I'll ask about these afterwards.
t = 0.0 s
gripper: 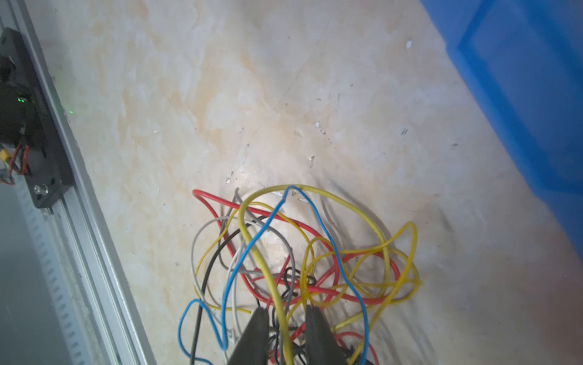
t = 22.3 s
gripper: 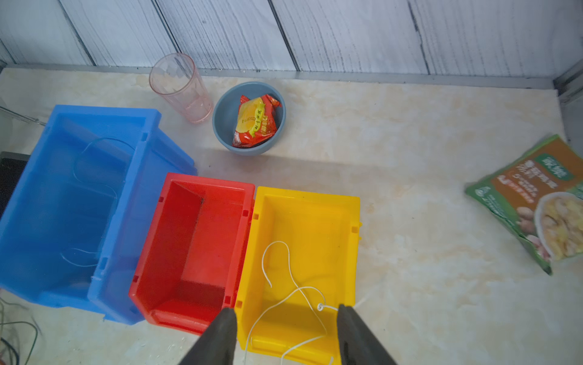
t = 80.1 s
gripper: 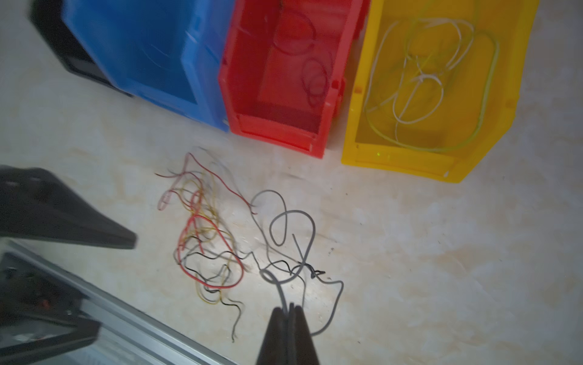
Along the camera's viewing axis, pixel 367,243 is 258 mm out.
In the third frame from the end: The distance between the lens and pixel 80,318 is 246 mm.
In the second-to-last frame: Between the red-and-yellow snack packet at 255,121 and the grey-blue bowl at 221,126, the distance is 62 mm.
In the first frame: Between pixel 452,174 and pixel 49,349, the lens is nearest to pixel 452,174.
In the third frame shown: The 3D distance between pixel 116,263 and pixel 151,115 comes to 239 mm.
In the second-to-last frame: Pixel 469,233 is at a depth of 275 mm.
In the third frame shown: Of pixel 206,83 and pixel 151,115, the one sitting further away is pixel 151,115.
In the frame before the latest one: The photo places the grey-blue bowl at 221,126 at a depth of 327 mm.
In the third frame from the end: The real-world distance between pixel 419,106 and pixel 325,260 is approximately 106 mm.
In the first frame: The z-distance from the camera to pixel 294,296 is 150 mm.
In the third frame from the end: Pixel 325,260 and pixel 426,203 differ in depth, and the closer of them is pixel 426,203.
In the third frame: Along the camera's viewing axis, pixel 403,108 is 238 mm out.
